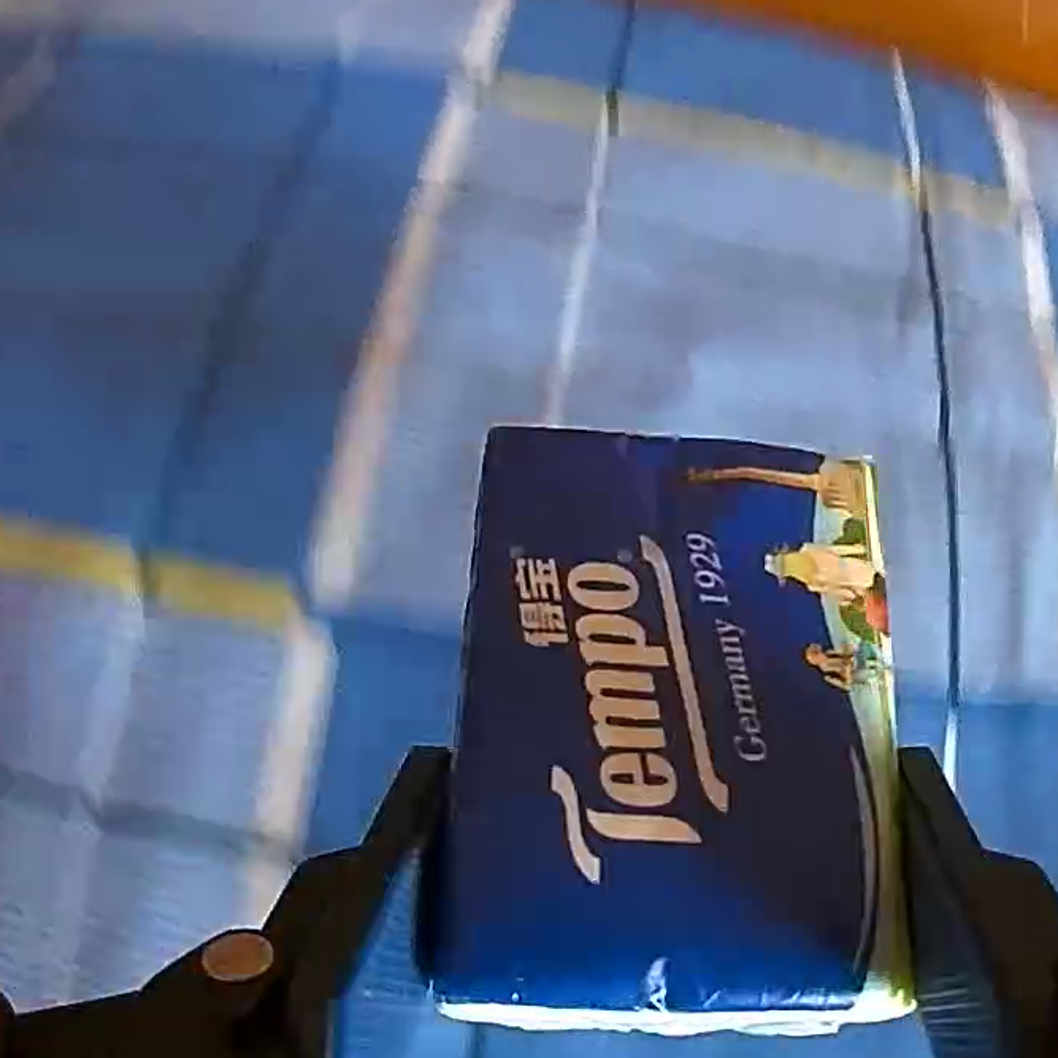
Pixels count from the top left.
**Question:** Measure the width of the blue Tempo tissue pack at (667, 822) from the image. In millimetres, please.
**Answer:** 48 millimetres

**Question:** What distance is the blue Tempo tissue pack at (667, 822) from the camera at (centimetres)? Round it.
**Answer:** 10 centimetres

